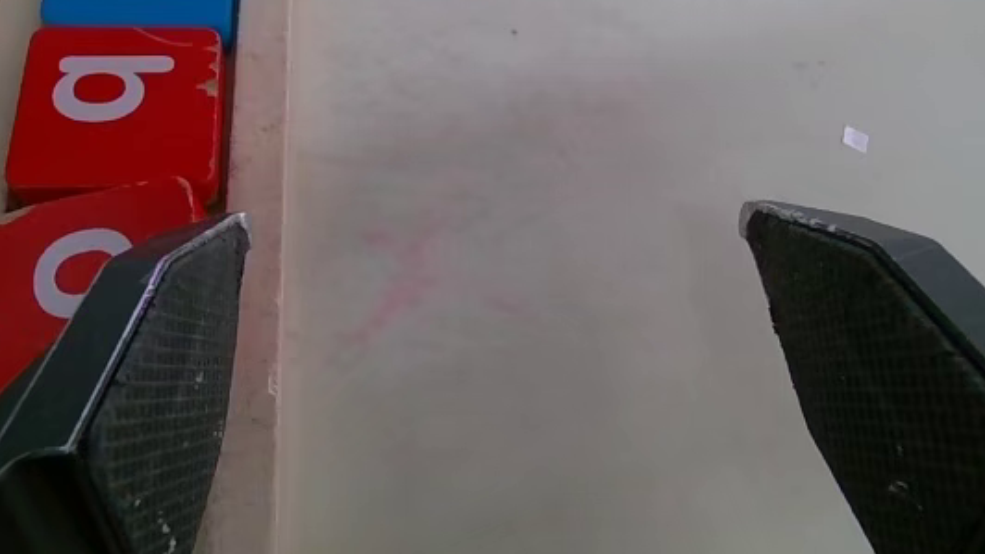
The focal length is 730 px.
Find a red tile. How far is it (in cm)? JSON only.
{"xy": [119, 102], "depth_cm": 11.6}
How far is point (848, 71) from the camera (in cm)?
15.0
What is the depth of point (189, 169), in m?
0.112
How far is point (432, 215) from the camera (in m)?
0.125
